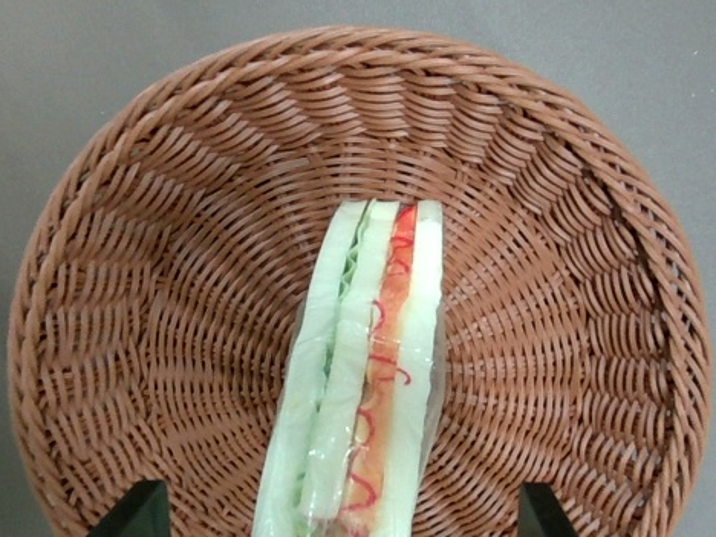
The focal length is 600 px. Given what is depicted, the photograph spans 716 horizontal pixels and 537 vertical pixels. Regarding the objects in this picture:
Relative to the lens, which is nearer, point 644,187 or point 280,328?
point 644,187

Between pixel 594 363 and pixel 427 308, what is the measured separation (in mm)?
107

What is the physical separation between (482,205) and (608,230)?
2.27 inches

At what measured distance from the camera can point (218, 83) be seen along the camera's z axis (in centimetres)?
23.5

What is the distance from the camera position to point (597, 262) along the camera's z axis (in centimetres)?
25.7

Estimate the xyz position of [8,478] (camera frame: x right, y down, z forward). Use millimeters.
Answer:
(-185, 112, 319)

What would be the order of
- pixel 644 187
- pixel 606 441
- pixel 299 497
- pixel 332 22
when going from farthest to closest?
pixel 332 22
pixel 606 441
pixel 644 187
pixel 299 497

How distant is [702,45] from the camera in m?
0.27

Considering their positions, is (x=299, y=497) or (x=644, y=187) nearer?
(x=299, y=497)

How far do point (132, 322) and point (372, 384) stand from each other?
0.15m

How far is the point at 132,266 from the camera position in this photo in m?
0.28

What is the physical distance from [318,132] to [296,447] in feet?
0.48

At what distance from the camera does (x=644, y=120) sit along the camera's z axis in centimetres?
27.8

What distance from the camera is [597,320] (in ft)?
0.89

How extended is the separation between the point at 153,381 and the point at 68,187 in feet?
0.33

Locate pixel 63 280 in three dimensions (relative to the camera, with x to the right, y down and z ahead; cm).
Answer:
(-12.4, 0.6, 25.7)

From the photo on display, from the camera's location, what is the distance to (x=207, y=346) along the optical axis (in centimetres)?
29.1

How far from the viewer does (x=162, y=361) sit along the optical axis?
29.4cm

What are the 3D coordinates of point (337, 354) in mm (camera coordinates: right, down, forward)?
(-7, 30, 207)

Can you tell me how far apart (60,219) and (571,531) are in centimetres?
22.6

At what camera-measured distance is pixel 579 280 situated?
0.27 m

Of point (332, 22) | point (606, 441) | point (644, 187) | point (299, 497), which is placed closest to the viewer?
point (299, 497)

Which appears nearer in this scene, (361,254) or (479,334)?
(361,254)
